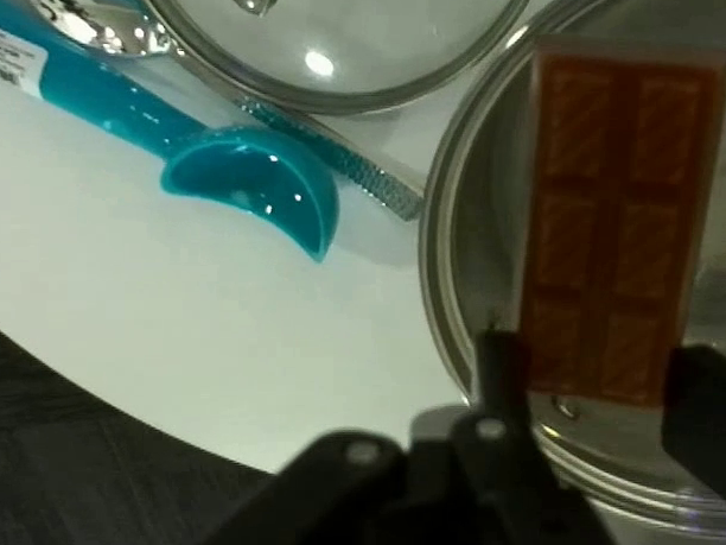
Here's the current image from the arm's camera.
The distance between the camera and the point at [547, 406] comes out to 11.5 inches.
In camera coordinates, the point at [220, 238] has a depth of 15.2 inches.
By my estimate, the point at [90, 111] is 13.8 inches from the camera.
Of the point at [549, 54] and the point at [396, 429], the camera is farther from the point at [396, 429].
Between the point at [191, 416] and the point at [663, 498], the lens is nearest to the point at [663, 498].
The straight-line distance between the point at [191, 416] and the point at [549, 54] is 12.8 inches.
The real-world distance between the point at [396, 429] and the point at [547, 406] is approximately 4.8 inches.
